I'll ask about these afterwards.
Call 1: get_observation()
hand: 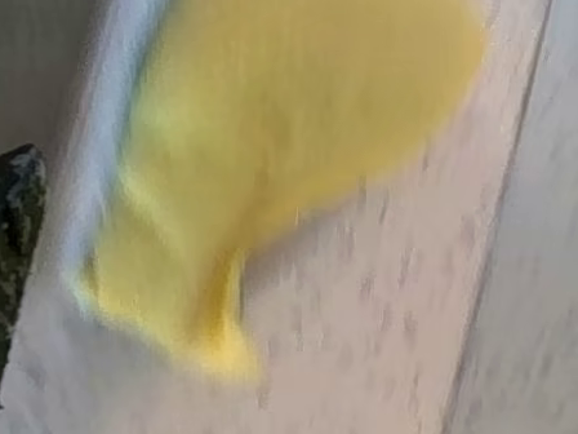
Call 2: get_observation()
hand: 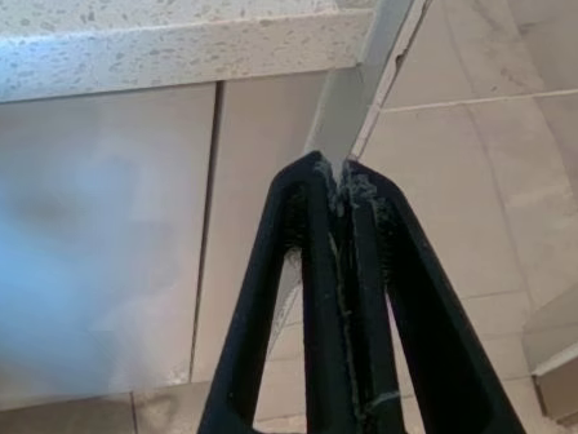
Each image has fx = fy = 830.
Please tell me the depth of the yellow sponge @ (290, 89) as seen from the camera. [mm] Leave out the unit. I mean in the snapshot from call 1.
138
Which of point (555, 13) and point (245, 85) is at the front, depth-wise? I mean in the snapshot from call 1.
point (245, 85)
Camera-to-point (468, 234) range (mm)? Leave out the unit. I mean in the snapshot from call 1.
223
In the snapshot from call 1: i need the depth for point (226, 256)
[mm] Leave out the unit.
135
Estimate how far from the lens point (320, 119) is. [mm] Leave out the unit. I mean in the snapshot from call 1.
140
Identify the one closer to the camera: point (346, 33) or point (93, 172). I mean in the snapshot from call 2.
point (346, 33)
